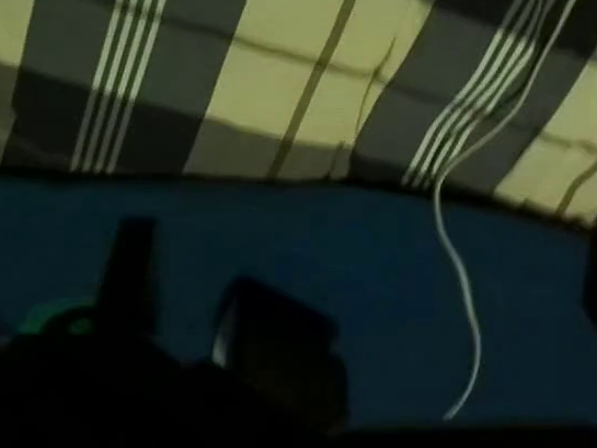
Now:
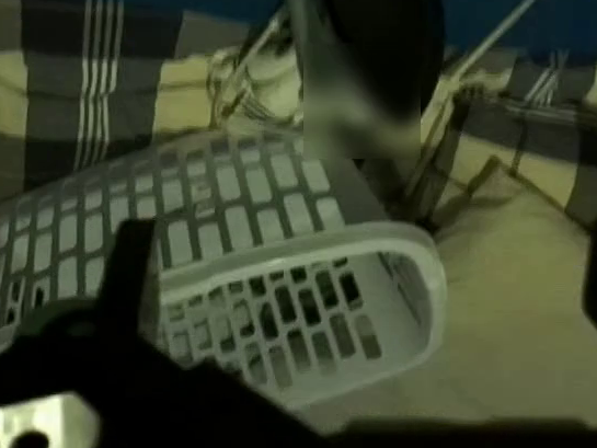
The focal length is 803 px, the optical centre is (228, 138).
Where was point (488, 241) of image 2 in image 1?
out of view
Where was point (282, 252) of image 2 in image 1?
out of view
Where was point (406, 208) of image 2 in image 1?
out of view
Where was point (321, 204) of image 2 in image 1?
out of view
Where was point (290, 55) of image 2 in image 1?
hidden
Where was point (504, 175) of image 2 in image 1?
out of view
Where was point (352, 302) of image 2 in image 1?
out of view
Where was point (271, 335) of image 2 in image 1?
out of view
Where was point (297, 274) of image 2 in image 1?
out of view
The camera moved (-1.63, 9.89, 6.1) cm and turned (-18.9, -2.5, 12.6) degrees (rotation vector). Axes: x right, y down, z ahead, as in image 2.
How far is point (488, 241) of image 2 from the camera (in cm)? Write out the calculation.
In image 1: out of view, so can't triangulate
Depth by eye ~ 101.3 cm
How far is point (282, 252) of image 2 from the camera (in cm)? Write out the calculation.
In image 1: out of view, so can't triangulate
Depth by eye ~ 80.6 cm
